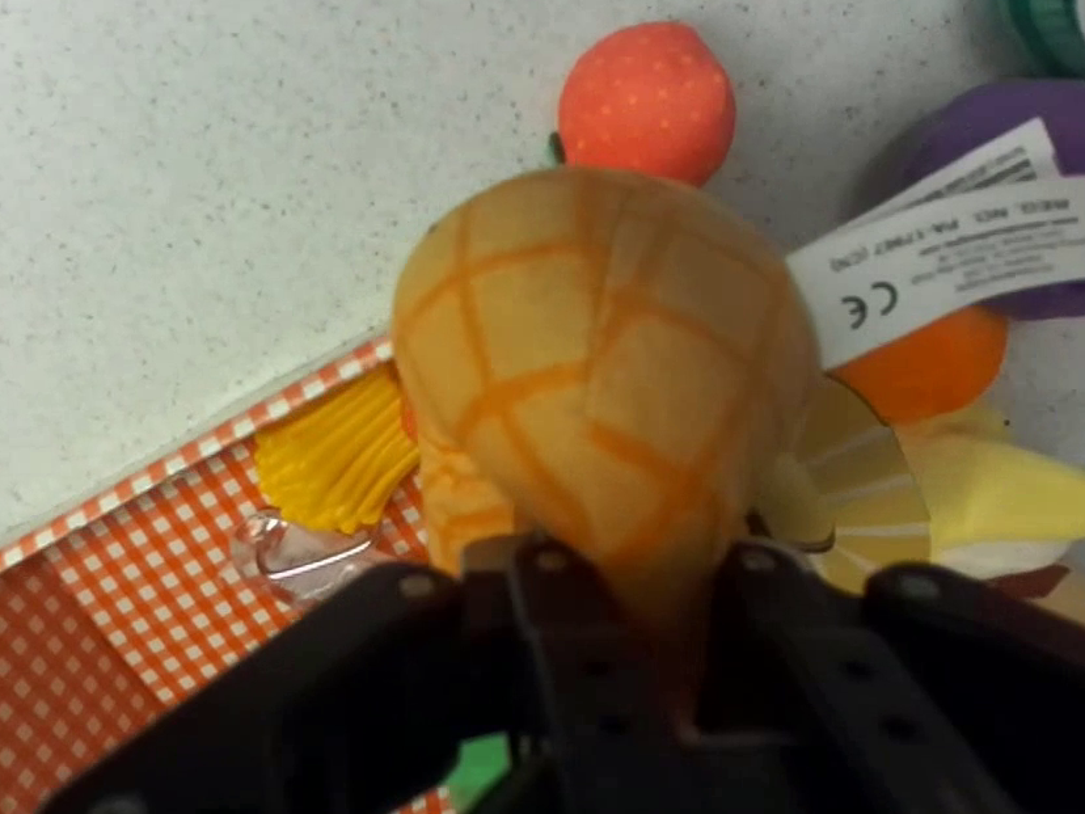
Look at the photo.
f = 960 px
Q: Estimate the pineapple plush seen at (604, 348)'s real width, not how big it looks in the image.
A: It's about 6.6 centimeters across.
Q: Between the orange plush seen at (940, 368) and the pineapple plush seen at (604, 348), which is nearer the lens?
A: The pineapple plush sits closer.
